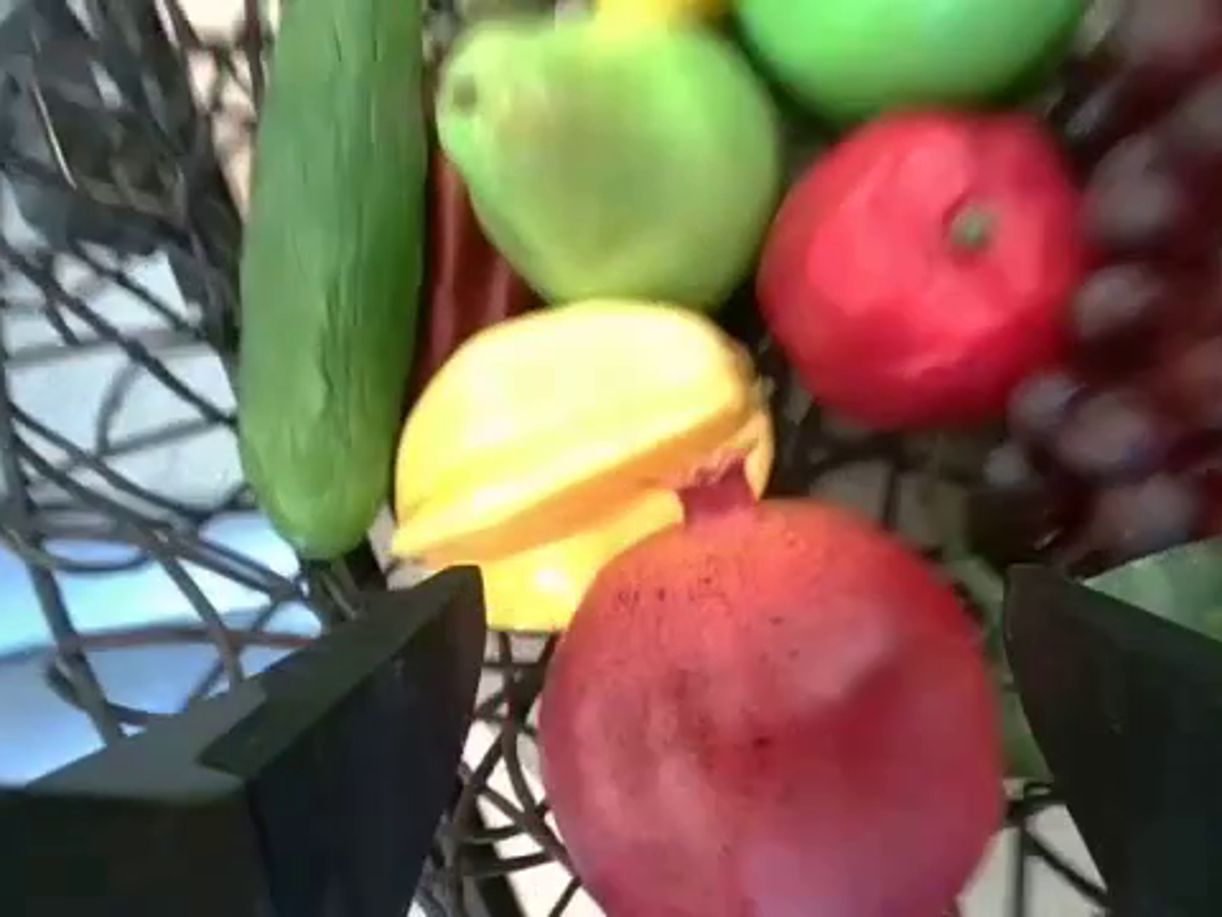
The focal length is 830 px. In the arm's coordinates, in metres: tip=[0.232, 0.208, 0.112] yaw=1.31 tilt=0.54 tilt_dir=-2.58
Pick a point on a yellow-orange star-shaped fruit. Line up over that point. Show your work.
Yellow-orange star-shaped fruit: at (563, 436)
Where the gripper would land: (770, 587)
Offset right in the picture ≈ -0.052 m
Offset up in the picture ≈ 0.022 m
Picture right, in the arm's axes = (cos(yaw), sin(yaw)) = (cos(1.31), sin(1.31)) = (0.258, 0.966)
Picture up, in the arm's axes = (-sin(yaw), cos(yaw)) = (-0.966, 0.258)
Move = offset right × picture right + offset up × picture up = -0.052 × (0.258, 0.966) + 0.022 × (-0.966, 0.258) = (-0.035, -0.045) m
Target = tip + move = (0.232, 0.208) + (-0.035, -0.045) = (0.197, 0.163) m
Length of the move = √((-0.035)² + (-0.045)²) = 0.057 m
Lined up already (within 0.02 m)? 0.057 ≥ 0.02, so no
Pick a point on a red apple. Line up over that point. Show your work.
Red apple: at (920, 255)
Where the gripper would land: (770, 587)
Offset right in the picture ≈ 0.015 m
Offset up in the picture ≈ 0.055 m
Picture right, in the arm's axes = (cos(yaw), sin(yaw)) = (cos(1.31), sin(1.31)) = (0.258, 0.966)
Picture up, in the arm's axes = (-sin(yaw), cos(yaw)) = (-0.966, 0.258)
Move = offset right × picture right + offset up × picture up = 0.015 × (0.258, 0.966) + 0.055 × (-0.966, 0.258) = (-0.049, 0.029) m
Target = tip + move = (0.232, 0.208) + (-0.049, 0.029) = (0.183, 0.237) m
Length of the move = √((-0.049)² + 0.029²) = 0.057 m
Lined up already (within 0.02 m)? 0.057 ≥ 0.02, so no
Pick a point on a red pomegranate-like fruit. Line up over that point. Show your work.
Red pomegranate-like fruit: at (770, 701)
Where the gripper would land: (770, 587)
Offset right in the picture ≈ 0.002 m
Offset up in the picture ≈ -0.014 m
Picture right, in the arm's axes = (cos(yaw), sin(yaw)) = (cos(1.31), sin(1.31)) = (0.258, 0.966)
Picture up, in the arm's axes = (-sin(yaw), cos(yaw)) = (-0.966, 0.258)
Move = offset right × picture right + offset up × picture up = 0.002 × (0.258, 0.966) + (-0.014) × (-0.966, 0.258) = (0.014, -0.002) m
Target = tip + move = (0.232, 0.208) + (0.014, -0.002) = (0.246, 0.206) m
Length of the move = √(0.014² + (-0.002)²) = 0.014 m
Lined up already (within 0.02 m)? 0.014 < 0.02, so yes
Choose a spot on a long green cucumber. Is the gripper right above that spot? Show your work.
Long green cucumber: at (334, 255)
Where the gripper would land: (770, 587)
Offset right in the picture ≈ -0.113 m
Offset up in the picture ≈ 0.064 m
Picture right, in the arm's axes = (cos(yaw), sin(yaw)) = (cos(1.31), sin(1.31)) = (0.258, 0.966)
Picture up, in the arm's axes = (-sin(yaw), cos(yaw)) = (-0.966, 0.258)
Move = offset right × picture right + offset up × picture up = -0.113 × (0.258, 0.966) + 0.064 × (-0.966, 0.258) = (-0.091, -0.093) m
Target = tip + move = (0.232, 0.208) + (-0.091, -0.093) = (0.141, 0.115) m
Length of the move = √((-0.091)² + (-0.093)²) = 0.130 m
Lined up (within 0.02 m)? 0.130 ≥ 0.02, so no
